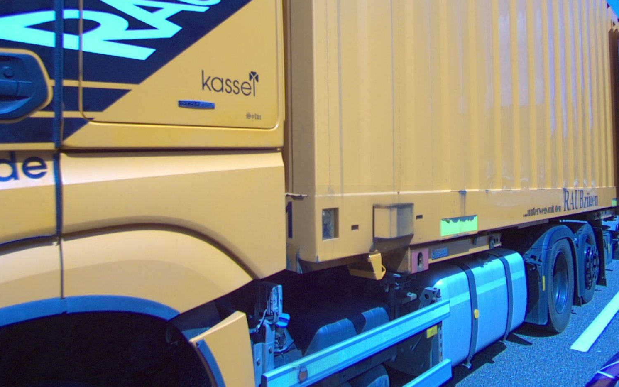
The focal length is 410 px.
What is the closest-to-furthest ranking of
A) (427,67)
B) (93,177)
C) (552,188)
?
(93,177), (427,67), (552,188)

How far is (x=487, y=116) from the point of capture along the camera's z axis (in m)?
2.88

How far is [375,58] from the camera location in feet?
5.60

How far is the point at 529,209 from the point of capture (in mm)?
3420

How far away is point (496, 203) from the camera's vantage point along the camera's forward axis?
2958 millimetres

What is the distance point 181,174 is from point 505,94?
8.36 ft

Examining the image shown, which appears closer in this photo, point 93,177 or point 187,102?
point 93,177

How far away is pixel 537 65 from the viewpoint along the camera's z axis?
3704mm

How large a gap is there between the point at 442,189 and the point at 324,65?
1.12 metres

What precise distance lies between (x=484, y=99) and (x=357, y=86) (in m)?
1.54

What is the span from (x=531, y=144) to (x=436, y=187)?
1672mm

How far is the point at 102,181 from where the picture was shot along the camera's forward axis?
1.33m

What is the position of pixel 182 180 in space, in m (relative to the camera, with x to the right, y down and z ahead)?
(-0.51, -0.05, 1.64)

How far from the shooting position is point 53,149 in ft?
3.90

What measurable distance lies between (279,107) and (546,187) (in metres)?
3.10

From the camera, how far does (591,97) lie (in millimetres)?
5088

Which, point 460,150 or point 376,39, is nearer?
point 376,39

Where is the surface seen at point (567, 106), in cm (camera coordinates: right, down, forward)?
(256, -84, 426)

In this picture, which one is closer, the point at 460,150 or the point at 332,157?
the point at 332,157

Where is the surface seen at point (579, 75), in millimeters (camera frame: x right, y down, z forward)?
(2961, -1257, 4701)

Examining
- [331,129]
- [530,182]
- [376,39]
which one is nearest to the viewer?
[376,39]

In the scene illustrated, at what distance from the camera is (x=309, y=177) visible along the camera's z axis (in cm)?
207

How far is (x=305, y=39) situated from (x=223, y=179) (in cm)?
66
